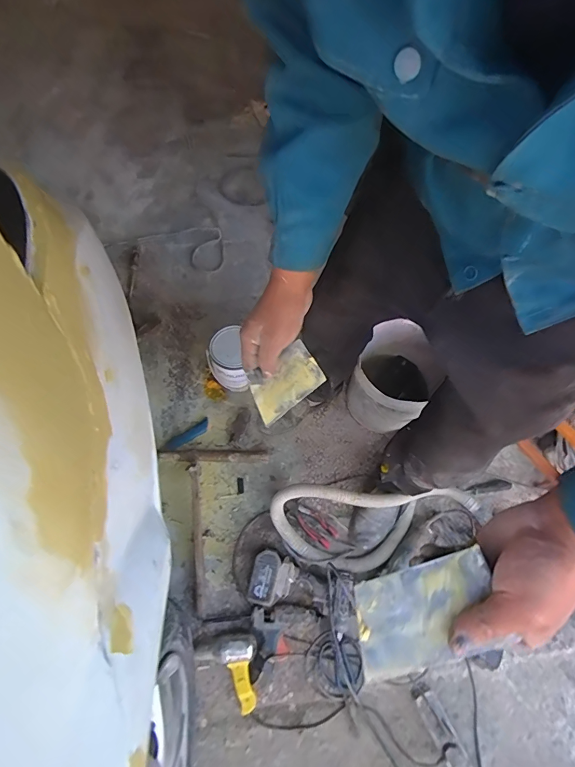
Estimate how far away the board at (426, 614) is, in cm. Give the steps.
Edge pixels: (358, 635), (489, 592)
Physical size ≈ 11.8 cm
Apparent size = √((489 - 358)² + (635 - 592)²) = 138 px
Focal length ≈ 380 px
Distance = focal length · physical size / apparent size = 380 · 11.8 / 138 = 32.5 cm
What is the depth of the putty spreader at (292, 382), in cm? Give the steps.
Edge pixels: (256, 406), (314, 358)
Physical size ≈ 10.7 cm
Apparent size = √((314 - 256)² + (406 - 358)²) = 75 px
Distance = focal length · physical size / apparent size = 380 · 10.7 / 75 = 54.2 cm
